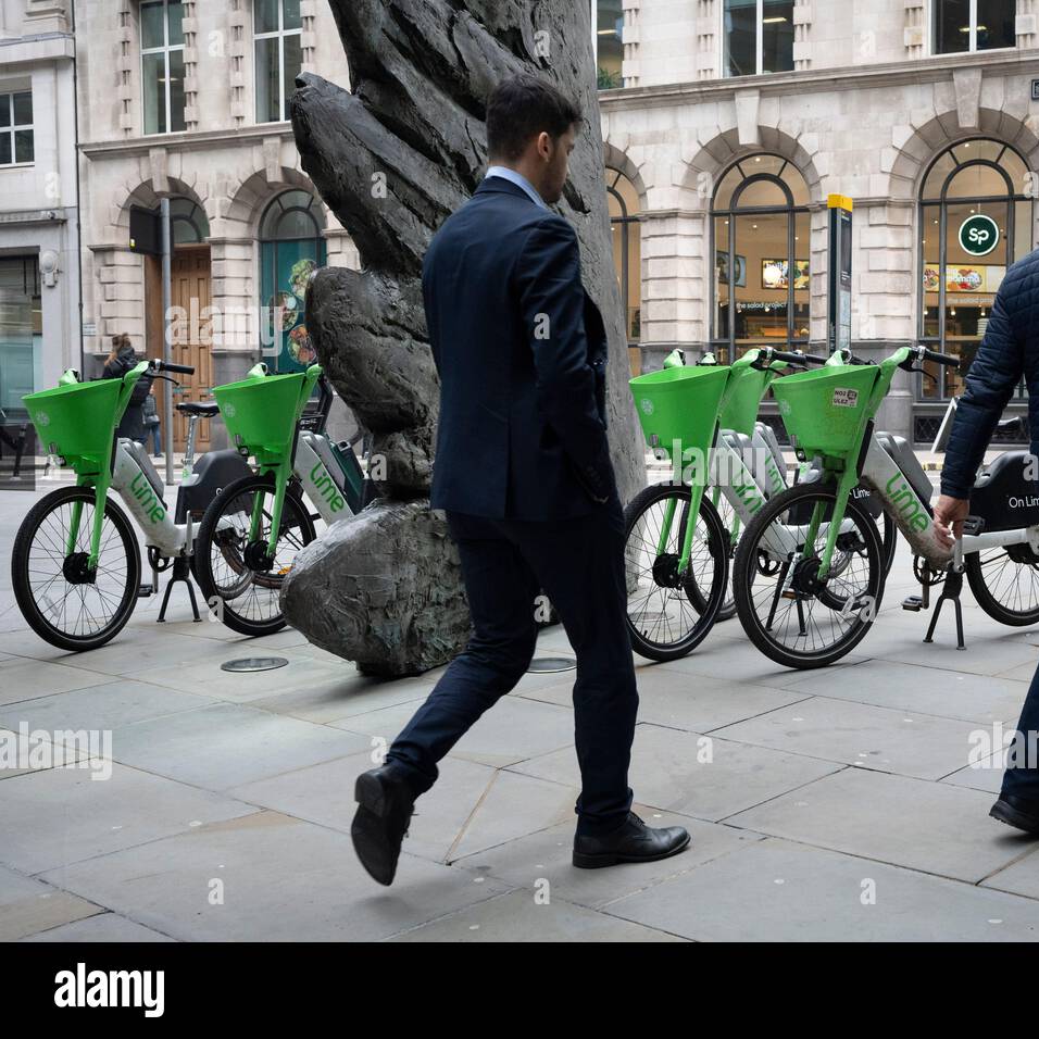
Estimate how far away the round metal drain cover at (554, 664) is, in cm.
670.1
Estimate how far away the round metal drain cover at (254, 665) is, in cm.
689.8
